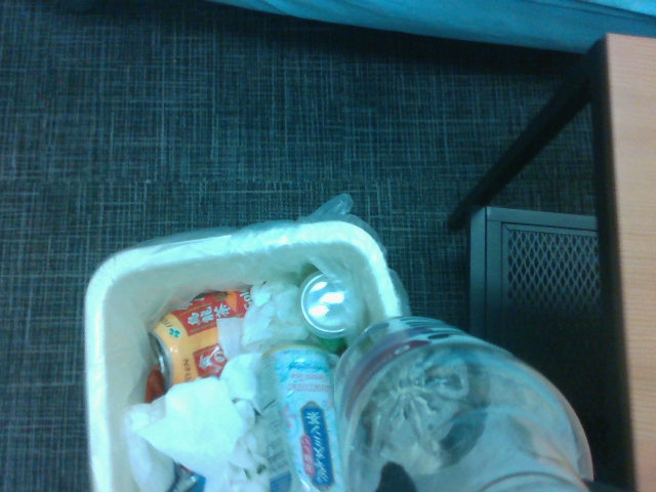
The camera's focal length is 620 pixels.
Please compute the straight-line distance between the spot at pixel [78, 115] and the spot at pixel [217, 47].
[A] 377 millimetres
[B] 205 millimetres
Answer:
[B]
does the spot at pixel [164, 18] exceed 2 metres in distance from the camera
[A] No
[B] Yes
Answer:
[A]
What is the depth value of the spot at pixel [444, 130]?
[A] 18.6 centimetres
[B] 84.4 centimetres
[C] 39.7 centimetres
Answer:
[B]
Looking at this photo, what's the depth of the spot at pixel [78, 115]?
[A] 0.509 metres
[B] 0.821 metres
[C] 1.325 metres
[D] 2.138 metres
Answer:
[B]
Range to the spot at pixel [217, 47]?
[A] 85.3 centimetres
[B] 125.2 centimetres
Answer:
[A]
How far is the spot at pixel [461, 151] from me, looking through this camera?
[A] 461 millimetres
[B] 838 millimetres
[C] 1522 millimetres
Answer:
[B]
